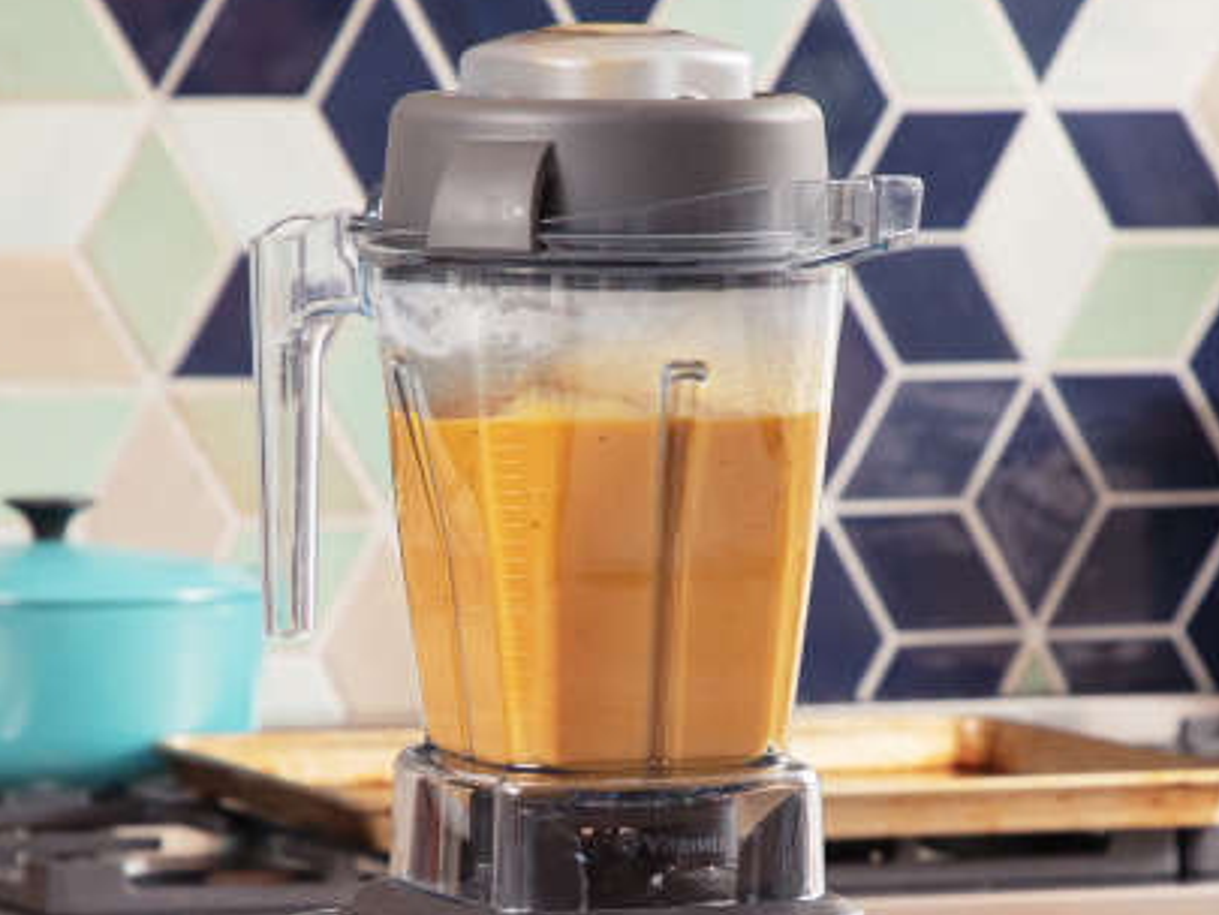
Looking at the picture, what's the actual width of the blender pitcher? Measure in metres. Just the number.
0.18
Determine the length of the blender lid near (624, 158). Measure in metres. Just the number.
0.16
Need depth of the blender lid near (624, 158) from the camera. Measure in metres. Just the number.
1.48
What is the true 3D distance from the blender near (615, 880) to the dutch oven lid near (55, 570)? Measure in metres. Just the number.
0.98
